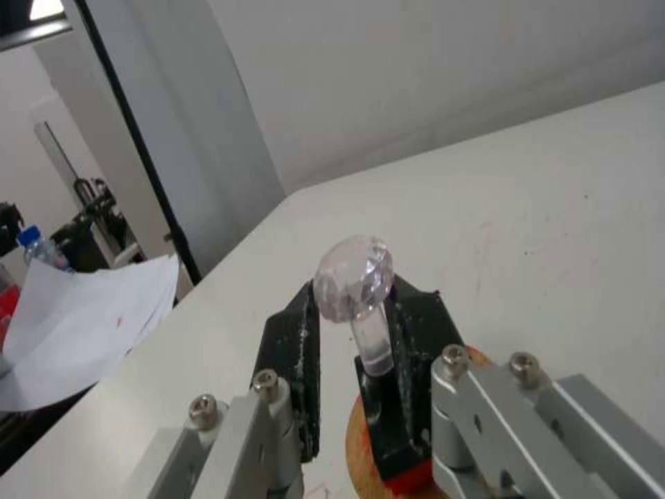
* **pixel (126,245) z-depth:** 218.4cm
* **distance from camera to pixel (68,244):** 77.1cm
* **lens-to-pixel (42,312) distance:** 62.7cm
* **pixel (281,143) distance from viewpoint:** 52.7cm
